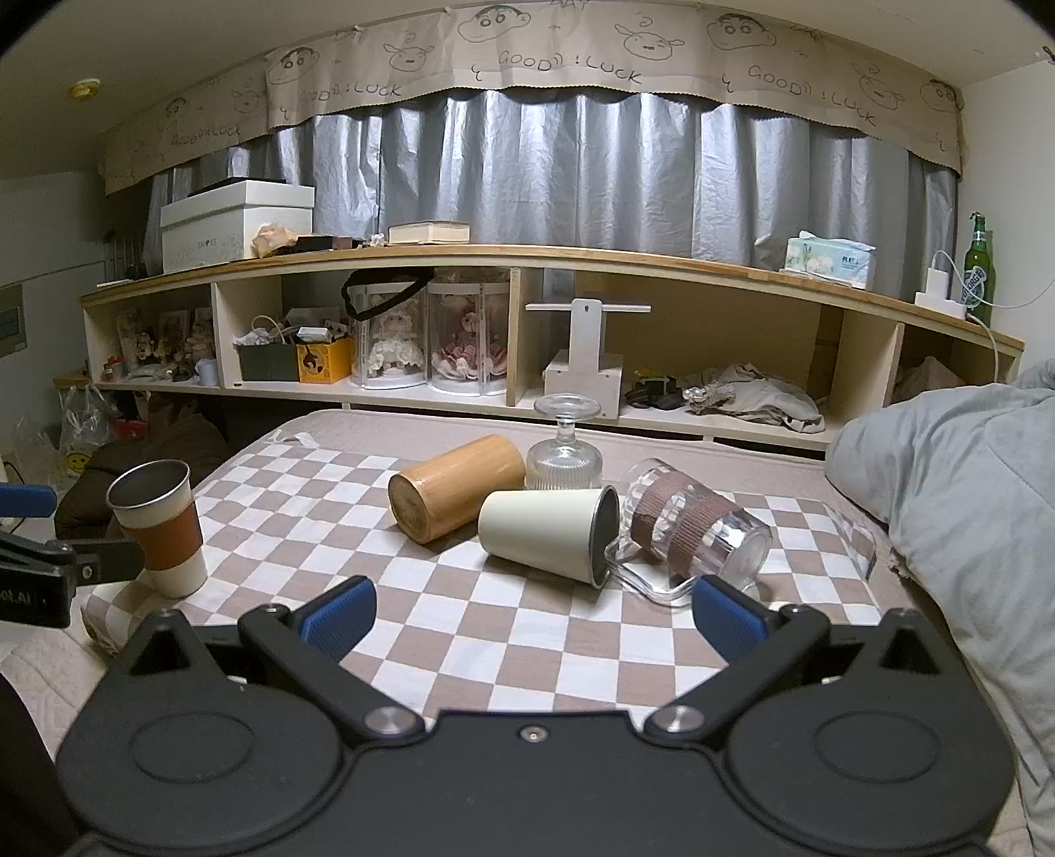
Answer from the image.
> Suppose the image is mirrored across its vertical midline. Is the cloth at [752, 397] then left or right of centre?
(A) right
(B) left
B
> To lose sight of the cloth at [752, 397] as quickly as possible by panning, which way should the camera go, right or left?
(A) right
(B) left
B
